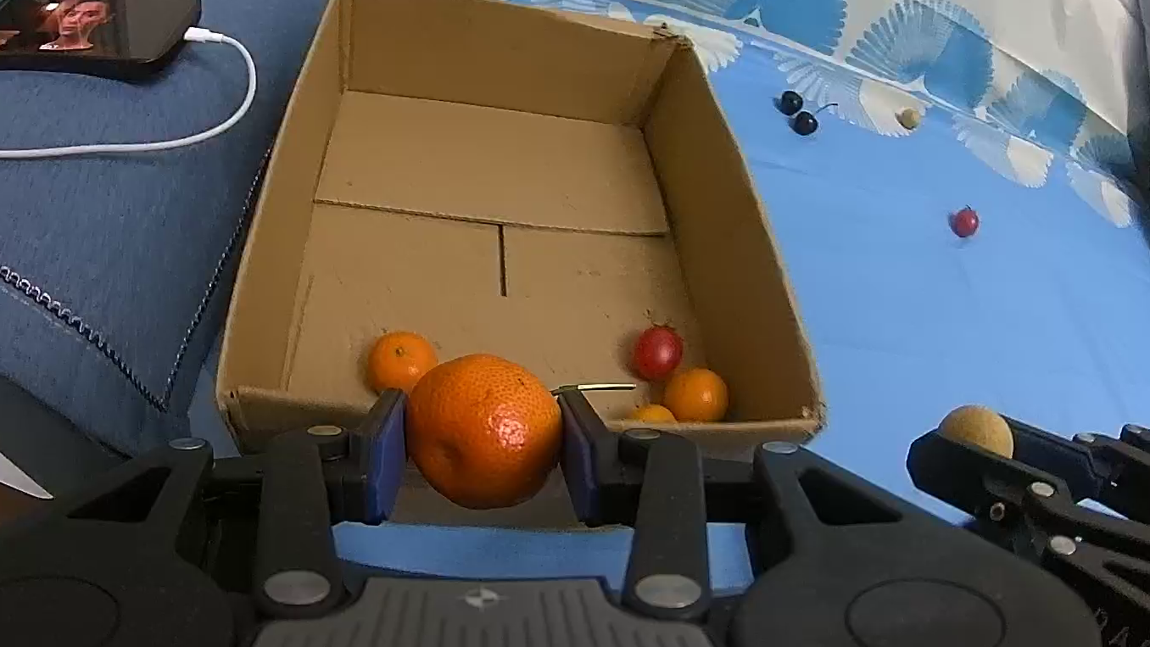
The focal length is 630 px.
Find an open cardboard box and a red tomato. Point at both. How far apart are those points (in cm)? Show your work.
Open cardboard box: at (715, 160), depth ≈ 41.7 cm
Red tomato: at (658, 352), depth ≈ 37.4 cm
Difference in the image plane ≈ 13.6 cm
Depth difference = 41.7 − 37.4 = 4.3 cm
Distance = √(difference in the image plane² + depth difference²) = √(13.6² + 4.3²) = 14.3 cm
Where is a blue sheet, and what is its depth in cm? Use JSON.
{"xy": [926, 312], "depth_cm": 49.7}
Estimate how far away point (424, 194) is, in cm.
46.1
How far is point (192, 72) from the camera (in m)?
0.330
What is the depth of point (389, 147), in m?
0.484
